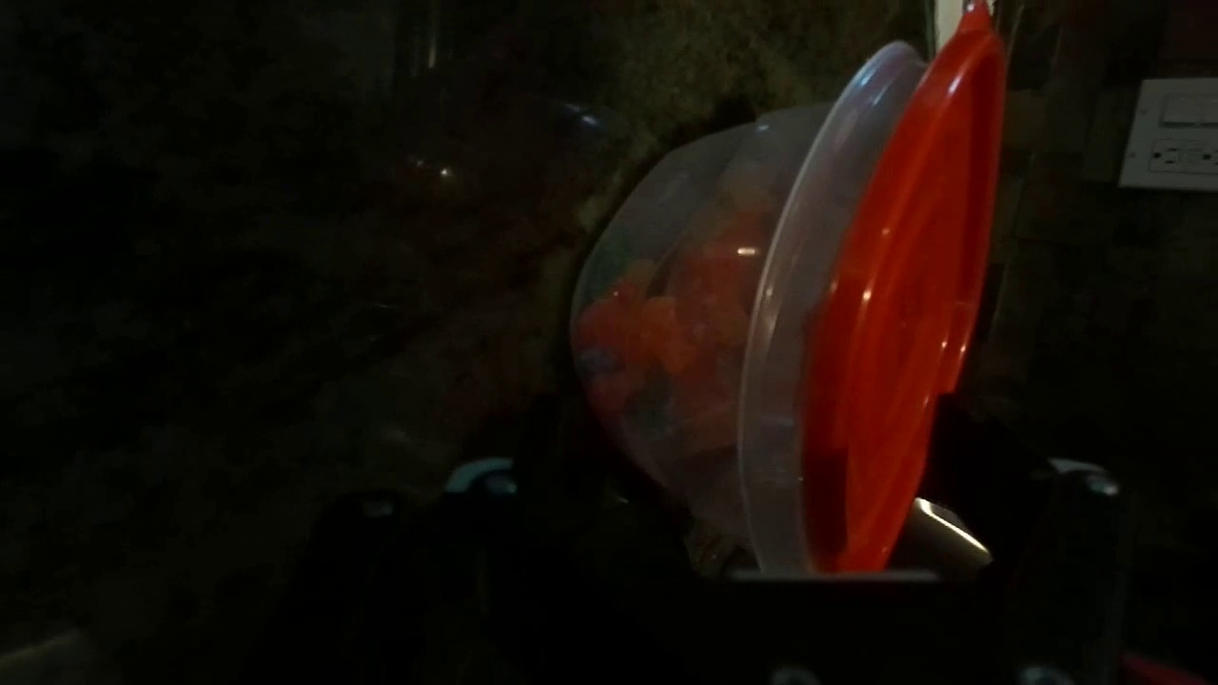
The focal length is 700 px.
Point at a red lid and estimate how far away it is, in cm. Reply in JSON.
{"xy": [856, 402], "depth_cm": 15.8}
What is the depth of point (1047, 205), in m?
0.795
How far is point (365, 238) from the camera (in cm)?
15.7
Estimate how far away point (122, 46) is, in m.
0.113
